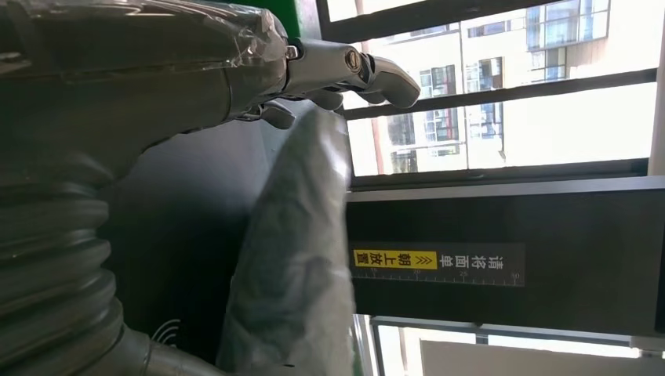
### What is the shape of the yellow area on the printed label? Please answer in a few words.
A narrow rectangle.

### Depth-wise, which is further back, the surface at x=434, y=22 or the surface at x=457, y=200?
surface at x=434, y=22

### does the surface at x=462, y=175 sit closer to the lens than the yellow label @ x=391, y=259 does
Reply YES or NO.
NO

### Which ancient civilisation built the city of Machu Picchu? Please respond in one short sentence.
Machu Picchu was built by the Inca civilisation in the fifteenth century.

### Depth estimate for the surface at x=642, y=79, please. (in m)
1.52

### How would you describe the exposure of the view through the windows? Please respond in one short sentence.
The view through the windows is very bright and partly overexposed.

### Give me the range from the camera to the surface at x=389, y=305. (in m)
0.37

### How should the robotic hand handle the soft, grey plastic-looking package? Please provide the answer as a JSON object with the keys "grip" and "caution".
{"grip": "Hold the package firmly but gently with several fingers.", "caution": "Avoid puncturing or tearing the flexible wrapping."}

